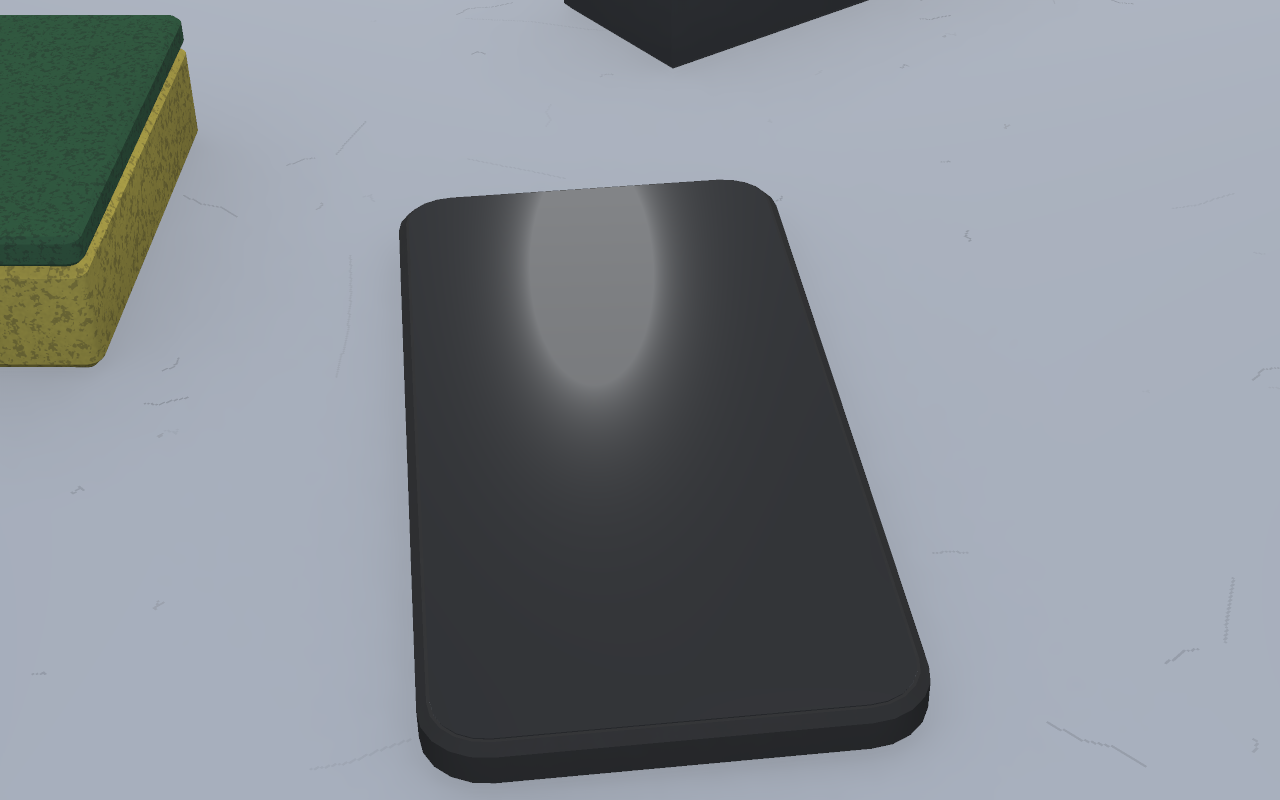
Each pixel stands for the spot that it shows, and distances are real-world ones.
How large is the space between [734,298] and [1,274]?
5.07 inches

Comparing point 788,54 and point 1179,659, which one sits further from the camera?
point 788,54

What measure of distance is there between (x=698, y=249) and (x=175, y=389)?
99 millimetres

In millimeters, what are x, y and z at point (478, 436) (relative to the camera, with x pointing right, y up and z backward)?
(-27, -6, -337)

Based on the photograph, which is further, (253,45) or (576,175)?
(253,45)

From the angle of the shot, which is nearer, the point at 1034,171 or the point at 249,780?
the point at 249,780

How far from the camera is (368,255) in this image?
0.399 m

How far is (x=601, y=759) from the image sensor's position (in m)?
0.283

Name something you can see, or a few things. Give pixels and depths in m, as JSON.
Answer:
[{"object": "phone", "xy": [636, 493], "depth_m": 0.325}]

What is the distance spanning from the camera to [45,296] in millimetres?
358

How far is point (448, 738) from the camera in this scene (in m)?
0.282

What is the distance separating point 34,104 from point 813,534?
0.587 feet

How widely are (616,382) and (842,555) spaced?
0.189 feet

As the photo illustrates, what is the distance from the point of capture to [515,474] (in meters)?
0.329

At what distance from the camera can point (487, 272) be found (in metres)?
0.378

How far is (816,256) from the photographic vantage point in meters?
0.397

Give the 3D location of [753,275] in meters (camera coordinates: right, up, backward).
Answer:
(0.021, 0.023, -0.376)

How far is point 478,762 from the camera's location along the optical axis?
28.1 centimetres
